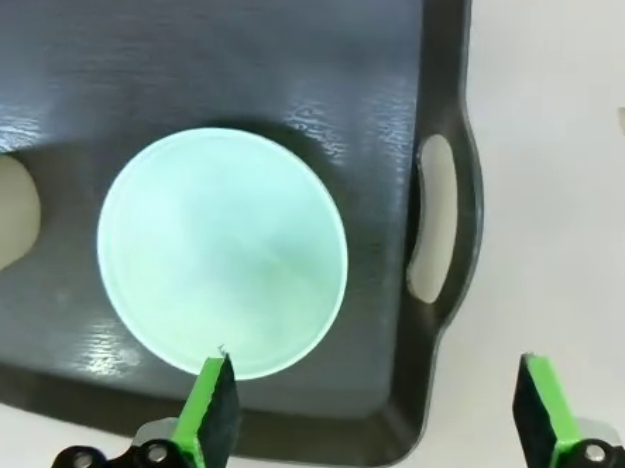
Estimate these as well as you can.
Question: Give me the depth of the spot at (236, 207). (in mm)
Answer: The spot at (236, 207) sits about 229 millimetres away.

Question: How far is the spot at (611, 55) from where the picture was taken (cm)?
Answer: Maybe 22.7 centimetres.

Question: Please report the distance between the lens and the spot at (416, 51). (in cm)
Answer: The camera is 23.9 centimetres from the spot at (416, 51).

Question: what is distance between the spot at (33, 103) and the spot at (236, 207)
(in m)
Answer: Roughly 0.153 metres in a straight line.

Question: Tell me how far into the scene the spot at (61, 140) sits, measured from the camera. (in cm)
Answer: 27.2 centimetres from the camera.

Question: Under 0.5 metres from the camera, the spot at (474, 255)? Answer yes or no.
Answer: yes

